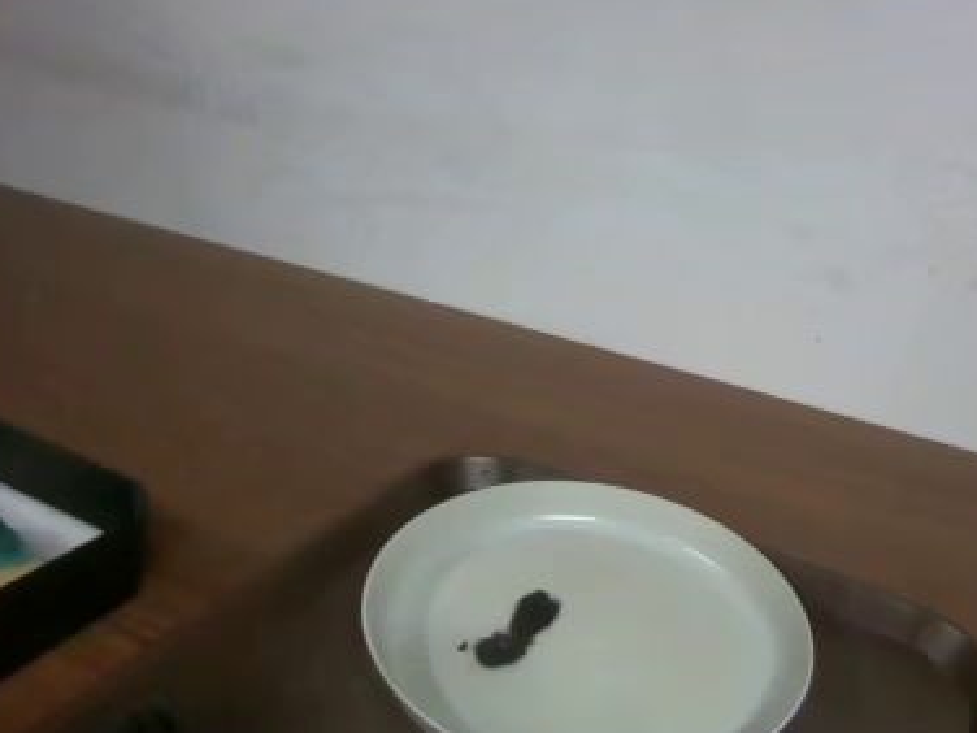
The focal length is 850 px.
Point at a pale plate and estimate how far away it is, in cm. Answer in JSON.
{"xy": [656, 687], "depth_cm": 34.7}
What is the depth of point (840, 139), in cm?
55.2
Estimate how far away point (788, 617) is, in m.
0.382
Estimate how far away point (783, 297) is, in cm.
60.4
